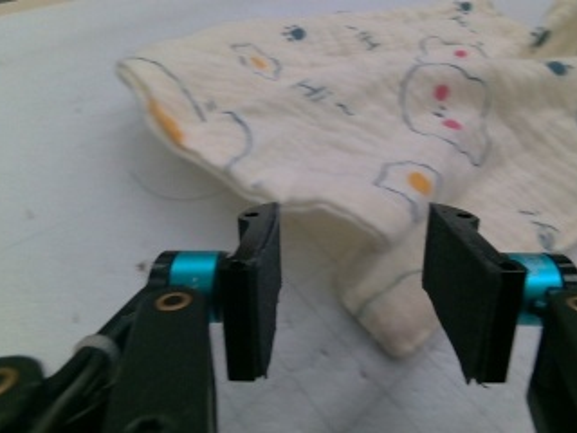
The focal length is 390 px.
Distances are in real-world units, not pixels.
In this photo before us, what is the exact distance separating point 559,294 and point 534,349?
77mm

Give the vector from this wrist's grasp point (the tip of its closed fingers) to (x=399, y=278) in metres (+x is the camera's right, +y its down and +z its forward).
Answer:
(0.024, 0.016, 0.033)

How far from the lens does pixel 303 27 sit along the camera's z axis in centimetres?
24.8

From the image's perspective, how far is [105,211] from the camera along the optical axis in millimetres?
170

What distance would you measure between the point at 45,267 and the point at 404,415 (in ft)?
0.452

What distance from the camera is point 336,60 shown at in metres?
0.234

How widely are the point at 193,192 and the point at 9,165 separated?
87 mm

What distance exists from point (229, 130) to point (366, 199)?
7.0cm

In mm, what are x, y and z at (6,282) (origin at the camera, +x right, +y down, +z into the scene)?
(-102, 24, 149)

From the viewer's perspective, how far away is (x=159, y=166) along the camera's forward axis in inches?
7.36

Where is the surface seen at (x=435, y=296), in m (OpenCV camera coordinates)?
(0.037, 0.020, 0.095)

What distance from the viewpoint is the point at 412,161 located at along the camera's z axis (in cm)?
16.4

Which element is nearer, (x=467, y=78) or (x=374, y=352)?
(x=374, y=352)

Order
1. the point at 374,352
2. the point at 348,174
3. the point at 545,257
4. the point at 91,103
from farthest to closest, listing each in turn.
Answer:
the point at 91,103
the point at 348,174
the point at 374,352
the point at 545,257

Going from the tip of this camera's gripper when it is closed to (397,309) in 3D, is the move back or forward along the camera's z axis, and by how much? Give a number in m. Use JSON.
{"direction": "forward", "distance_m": 0.028}

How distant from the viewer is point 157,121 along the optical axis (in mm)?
170

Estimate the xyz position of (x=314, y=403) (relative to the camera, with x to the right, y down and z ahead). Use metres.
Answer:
(0.008, 0.058, 0.121)

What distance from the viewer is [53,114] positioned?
21.1cm

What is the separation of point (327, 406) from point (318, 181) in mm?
76

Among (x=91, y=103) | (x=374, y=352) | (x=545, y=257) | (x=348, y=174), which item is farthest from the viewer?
(x=91, y=103)

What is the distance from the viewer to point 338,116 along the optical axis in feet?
0.584

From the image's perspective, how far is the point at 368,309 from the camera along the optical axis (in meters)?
0.140

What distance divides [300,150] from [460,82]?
0.091m

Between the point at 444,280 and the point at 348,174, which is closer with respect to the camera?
the point at 444,280

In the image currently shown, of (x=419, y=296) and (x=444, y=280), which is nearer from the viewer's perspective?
(x=444, y=280)

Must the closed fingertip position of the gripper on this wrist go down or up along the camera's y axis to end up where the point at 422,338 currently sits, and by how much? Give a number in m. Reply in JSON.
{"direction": "down", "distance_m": 0.035}

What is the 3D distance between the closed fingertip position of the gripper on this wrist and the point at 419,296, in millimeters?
49
